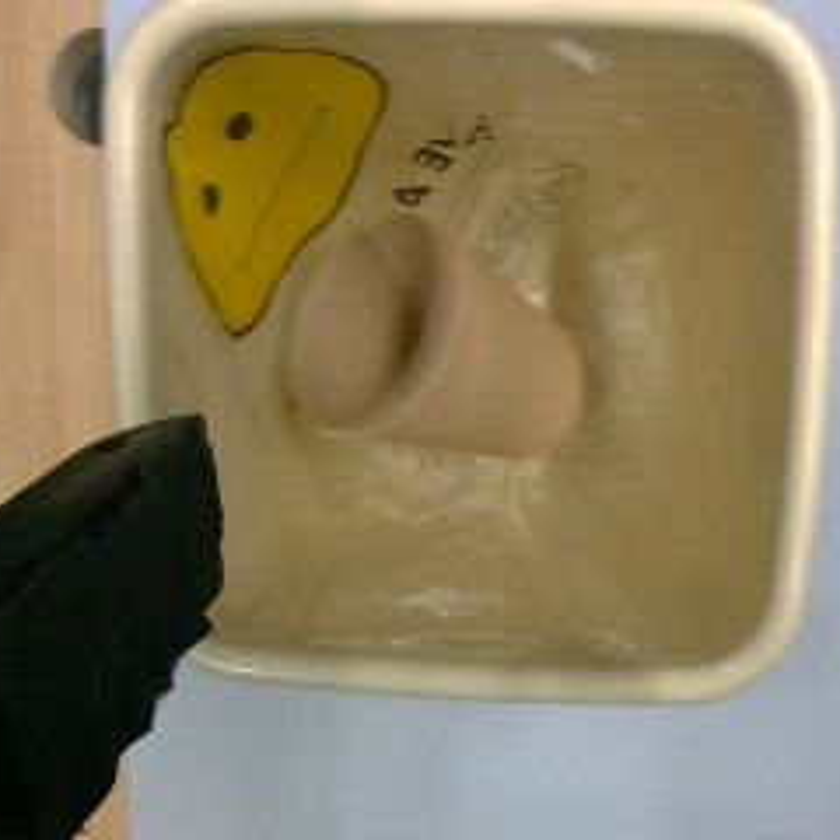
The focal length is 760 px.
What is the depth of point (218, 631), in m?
0.185
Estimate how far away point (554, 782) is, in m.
0.336
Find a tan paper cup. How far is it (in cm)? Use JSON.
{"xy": [432, 362], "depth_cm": 21.0}
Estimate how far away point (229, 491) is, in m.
0.210
